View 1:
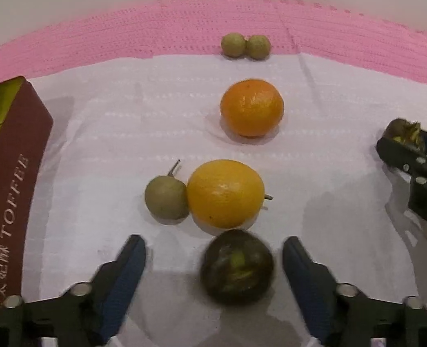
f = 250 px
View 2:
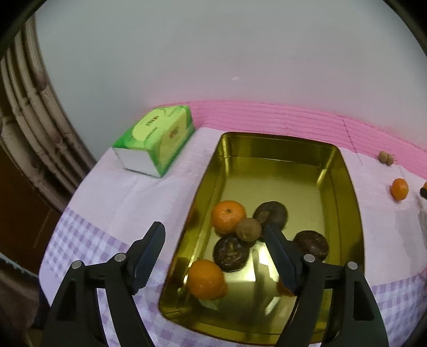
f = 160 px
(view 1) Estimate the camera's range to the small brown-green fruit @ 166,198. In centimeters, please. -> around 12.7 cm
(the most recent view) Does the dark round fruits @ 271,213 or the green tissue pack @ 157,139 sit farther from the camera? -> the green tissue pack
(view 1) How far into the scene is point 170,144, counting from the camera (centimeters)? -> around 16.8 cm
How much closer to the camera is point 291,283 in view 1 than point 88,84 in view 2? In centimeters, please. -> 34.0 cm
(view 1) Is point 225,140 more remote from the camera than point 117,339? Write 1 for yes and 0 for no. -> 1
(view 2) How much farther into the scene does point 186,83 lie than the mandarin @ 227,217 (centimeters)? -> around 22.6 cm
